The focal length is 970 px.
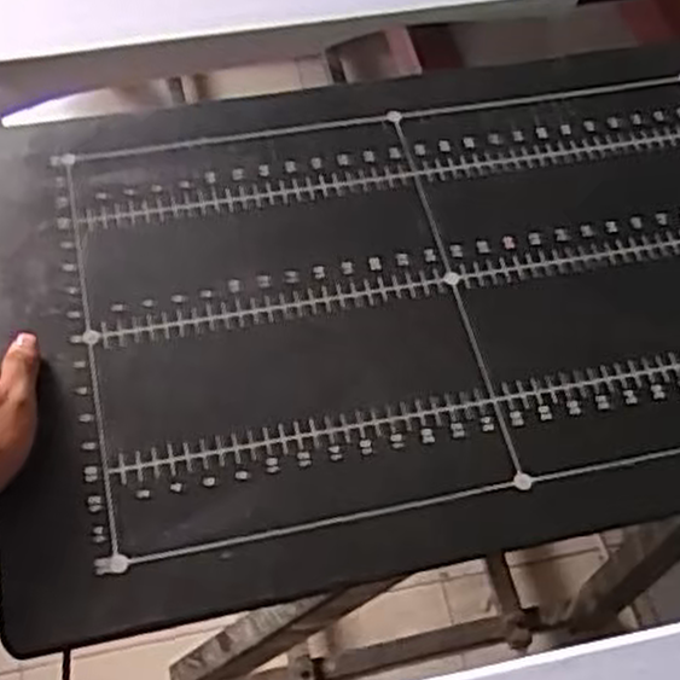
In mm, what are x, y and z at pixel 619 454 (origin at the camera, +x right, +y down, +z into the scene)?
(181, 75, 620)

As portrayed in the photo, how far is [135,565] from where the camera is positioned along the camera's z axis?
0.562 meters

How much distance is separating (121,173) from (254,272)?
13.9 centimetres

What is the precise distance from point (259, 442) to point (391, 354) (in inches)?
4.26

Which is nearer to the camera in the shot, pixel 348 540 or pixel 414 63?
pixel 348 540

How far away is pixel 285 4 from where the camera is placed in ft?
2.730

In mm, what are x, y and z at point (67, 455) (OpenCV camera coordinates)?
(-170, 73, 602)

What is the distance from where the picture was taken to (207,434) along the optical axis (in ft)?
2.034

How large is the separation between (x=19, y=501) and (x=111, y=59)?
1.339 ft

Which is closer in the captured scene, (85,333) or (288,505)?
(288,505)

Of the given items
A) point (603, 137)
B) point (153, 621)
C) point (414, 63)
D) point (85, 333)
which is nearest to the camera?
point (153, 621)

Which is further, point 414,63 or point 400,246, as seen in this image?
point 414,63

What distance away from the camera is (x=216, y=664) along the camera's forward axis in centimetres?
109.6

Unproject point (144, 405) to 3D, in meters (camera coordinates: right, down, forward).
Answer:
(-0.127, 0.043, 0.629)

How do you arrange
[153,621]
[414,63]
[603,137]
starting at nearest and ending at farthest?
[153,621]
[603,137]
[414,63]

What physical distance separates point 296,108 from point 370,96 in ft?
0.196

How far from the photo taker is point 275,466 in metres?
0.604

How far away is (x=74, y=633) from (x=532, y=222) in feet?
1.380

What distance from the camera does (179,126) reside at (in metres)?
0.755

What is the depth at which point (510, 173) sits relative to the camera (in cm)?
75.4

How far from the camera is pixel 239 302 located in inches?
26.35

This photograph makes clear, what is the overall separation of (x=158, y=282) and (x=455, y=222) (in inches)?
8.65

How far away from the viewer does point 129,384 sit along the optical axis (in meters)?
0.635
